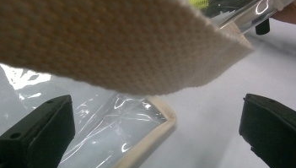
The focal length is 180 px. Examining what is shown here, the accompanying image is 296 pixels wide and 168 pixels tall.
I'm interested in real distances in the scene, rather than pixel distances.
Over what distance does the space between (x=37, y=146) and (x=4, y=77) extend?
0.174 m

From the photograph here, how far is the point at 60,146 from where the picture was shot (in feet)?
0.250

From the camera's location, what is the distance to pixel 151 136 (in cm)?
15.8

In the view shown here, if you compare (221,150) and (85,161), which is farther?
(221,150)

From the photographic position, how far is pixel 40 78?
0.195 m

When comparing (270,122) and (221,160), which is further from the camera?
(221,160)

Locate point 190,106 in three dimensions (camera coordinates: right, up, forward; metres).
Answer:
(0.047, -0.026, 0.209)

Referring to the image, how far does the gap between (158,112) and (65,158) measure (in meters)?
0.093

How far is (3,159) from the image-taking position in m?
0.053

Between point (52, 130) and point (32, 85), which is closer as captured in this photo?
point (52, 130)

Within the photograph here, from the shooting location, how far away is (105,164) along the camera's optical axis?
0.141 m

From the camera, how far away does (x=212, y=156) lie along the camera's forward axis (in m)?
0.167

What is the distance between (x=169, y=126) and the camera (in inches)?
6.73

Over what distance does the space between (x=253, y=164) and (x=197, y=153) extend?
0.053 m

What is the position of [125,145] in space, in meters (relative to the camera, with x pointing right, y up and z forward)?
(-0.019, -0.053, 0.156)

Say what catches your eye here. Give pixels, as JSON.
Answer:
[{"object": "cream strap", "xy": [98, 40]}]

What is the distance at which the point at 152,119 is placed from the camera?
178 mm

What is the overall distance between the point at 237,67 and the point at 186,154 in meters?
0.187
